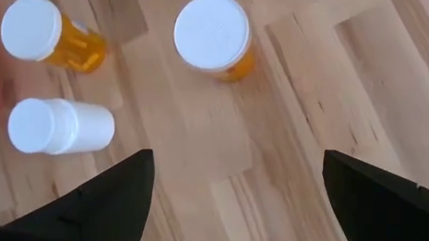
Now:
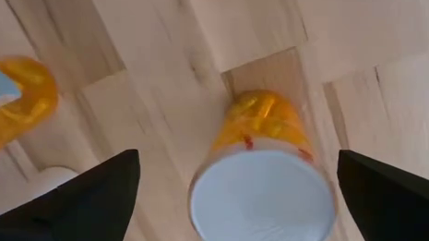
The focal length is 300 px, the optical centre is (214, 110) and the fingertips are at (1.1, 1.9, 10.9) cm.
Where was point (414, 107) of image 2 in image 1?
[322, 34]
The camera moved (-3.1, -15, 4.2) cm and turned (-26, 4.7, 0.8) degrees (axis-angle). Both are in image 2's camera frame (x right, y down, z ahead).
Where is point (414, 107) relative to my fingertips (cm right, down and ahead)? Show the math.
In image 1: (322, 34)
Lens distortion: small
Without the rotation = (322, 34) rotated by (26, -4.7, -0.8) degrees = (317, -140)
Parallax in y = -140 - 107 = -247 px
Pixels from centre = -140 - 110 = -250 px
Depth = (focal length * move down - pixels from centre * move ahead) / parallax = (300 * (-15) - (-250) * 4.2) / (-247) = (-4500 - (-1050)) / (-247) = -3450 / (-247) = 14.0 cm
Right of the camera = (x - centre x) * depth / focal length = (414 - 214) * 14.0 / 300 = 9.3 cm
Down from the camera = (y - centre y) * depth / focal length = (107 - 110) * 14.0 / 300 = -0.1 cm
Offset = (right, down, depth) - fingertips = (9.3, -0.1, 14.0) - (1.1, 1.9, 10.9) = (8.2, -2.0, 3.1) cm
Would the fingertips close on that exact spot? no
